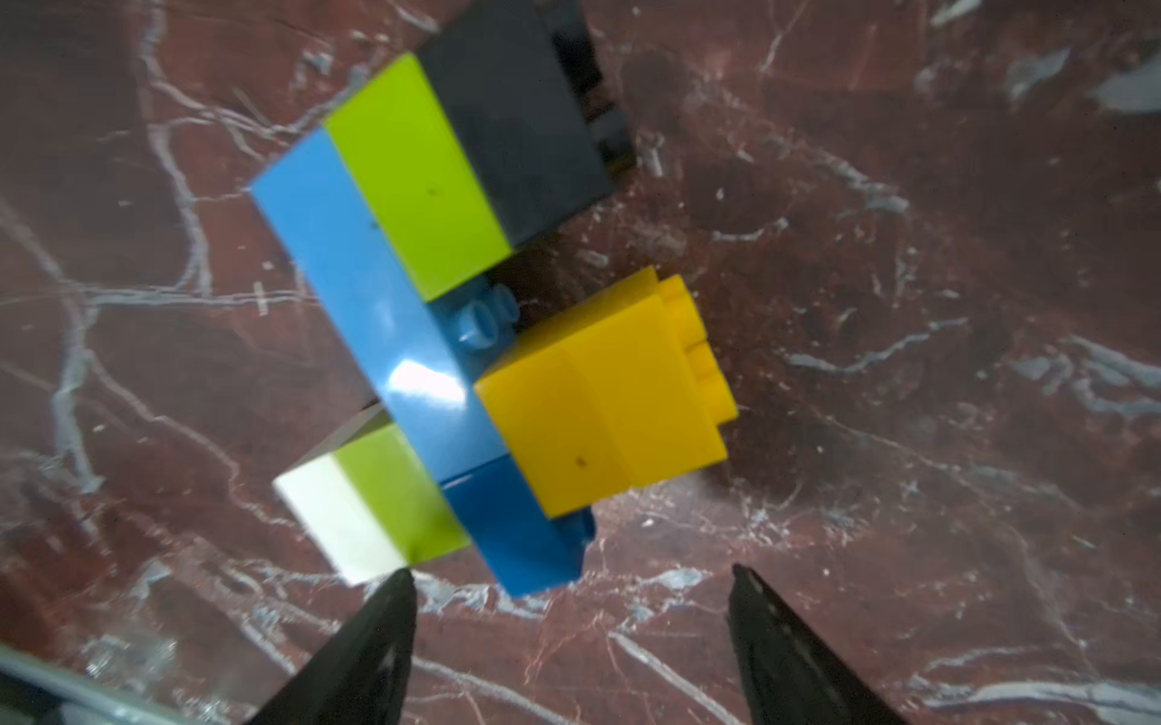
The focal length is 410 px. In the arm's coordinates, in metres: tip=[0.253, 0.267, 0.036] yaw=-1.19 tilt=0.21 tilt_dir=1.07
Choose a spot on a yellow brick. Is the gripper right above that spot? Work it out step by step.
Yellow brick: at (606, 399)
Going straight down, the gripper lands at: (587, 508)
Gap right in the picture ~ 0.006 m
Gap up in the picture ~ 0.046 m
Picture right, in the arm's axes = (cos(yaw), sin(yaw)) = (cos(-1.19), sin(-1.19)) = (0.372, -0.928)
Picture up, in the arm's axes = (-sin(yaw), cos(yaw)) = (0.928, 0.372)
Move = gap right * picture right + gap up * picture up = 0.006 * (0.372, -0.928) + 0.046 * (0.928, 0.372) = (0.045, 0.012) m
Goal = tip + move = (0.253, 0.267) + (0.045, 0.012) = (0.298, 0.279) m
Distance to move = sqrt(0.045**2 + 0.012**2) = 0.047 m
Lined up (within 0.02 m)? 0.047 >= 0.02, so no
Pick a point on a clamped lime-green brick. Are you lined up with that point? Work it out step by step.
Clamped lime-green brick: at (393, 134)
Going straight down, the gripper lands at: (587, 508)
Gap right in the picture ~ -0.032 m
Gap up in the picture ~ 0.089 m
Picture right, in the arm's axes = (cos(yaw), sin(yaw)) = (cos(-1.19), sin(-1.19)) = (0.372, -0.928)
Picture up, in the arm's axes = (-sin(yaw), cos(yaw)) = (0.928, 0.372)
Move = gap right * picture right + gap up * picture up = -0.032 * (0.372, -0.928) + 0.089 * (0.928, 0.372) = (0.071, 0.063) m
Goal = tip + move = (0.253, 0.267) + (0.071, 0.063) = (0.324, 0.330) m
Distance to move = sqrt(0.071**2 + 0.063**2) = 0.095 m
Lined up (within 0.02 m)? 0.095 >= 0.02, so no
